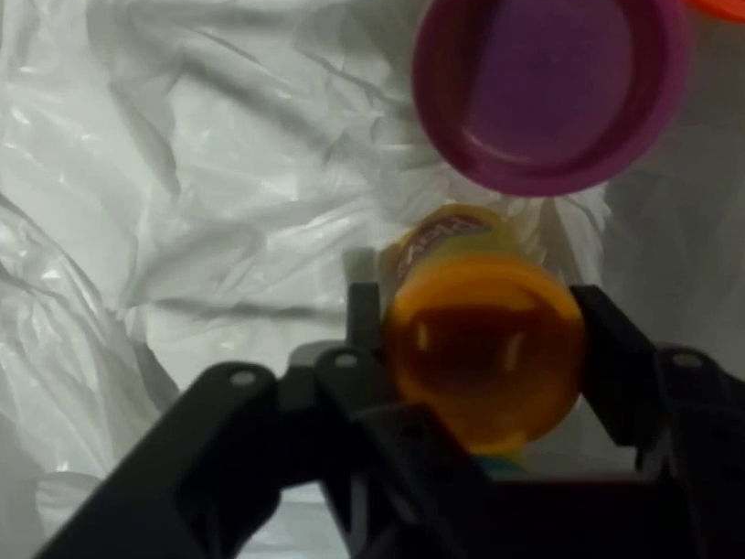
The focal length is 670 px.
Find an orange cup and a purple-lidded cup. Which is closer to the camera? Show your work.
Orange cup: pixel (483, 319), depth: about 15.5 cm
Purple-lidded cup: pixel (552, 36), depth: about 12.7 cm
Comparison: 12.7 < 15.5
Closer to the camera: purple-lidded cup
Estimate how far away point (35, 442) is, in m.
0.203
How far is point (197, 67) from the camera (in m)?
0.175
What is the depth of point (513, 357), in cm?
15.8
